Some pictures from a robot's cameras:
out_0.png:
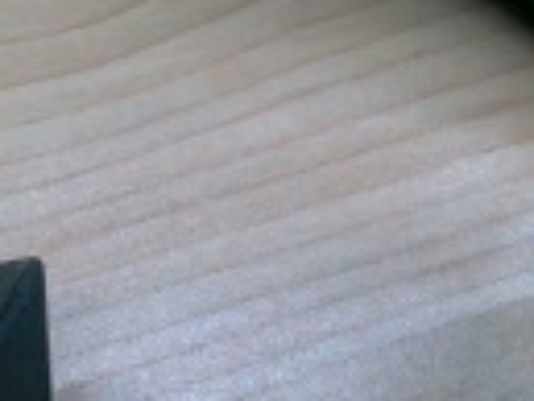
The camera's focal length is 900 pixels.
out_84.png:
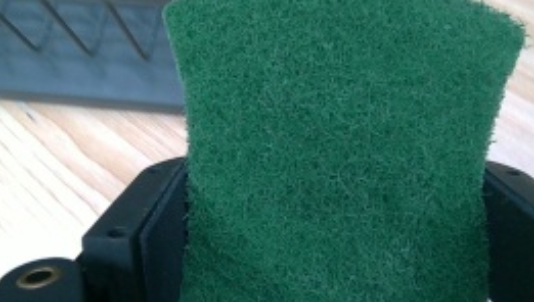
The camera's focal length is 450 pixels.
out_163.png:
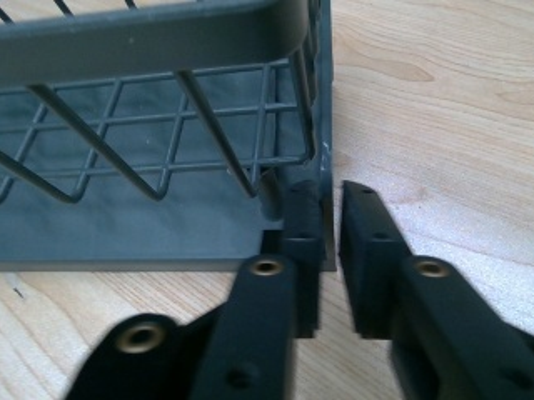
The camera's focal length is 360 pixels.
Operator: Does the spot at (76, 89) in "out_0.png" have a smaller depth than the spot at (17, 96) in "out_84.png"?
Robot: yes
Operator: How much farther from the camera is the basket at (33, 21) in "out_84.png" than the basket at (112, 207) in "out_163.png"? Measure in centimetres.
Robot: 9.8 centimetres
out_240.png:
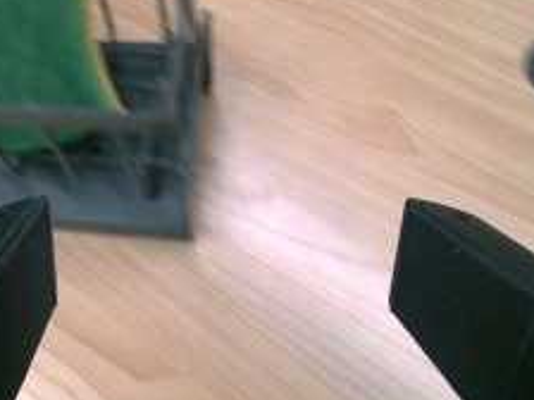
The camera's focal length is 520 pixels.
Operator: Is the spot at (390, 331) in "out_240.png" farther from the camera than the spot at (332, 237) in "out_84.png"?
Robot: yes
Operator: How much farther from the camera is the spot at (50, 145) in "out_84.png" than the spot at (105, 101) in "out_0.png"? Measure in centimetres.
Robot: 12.0 centimetres
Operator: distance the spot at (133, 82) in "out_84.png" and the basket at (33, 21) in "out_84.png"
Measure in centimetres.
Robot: approximately 6.6 centimetres
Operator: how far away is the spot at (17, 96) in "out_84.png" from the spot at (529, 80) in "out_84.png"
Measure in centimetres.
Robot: approximately 29.0 centimetres
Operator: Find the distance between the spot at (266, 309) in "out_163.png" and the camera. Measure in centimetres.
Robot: approximately 6.2 centimetres
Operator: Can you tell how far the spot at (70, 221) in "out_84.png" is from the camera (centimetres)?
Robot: approximately 23.9 centimetres
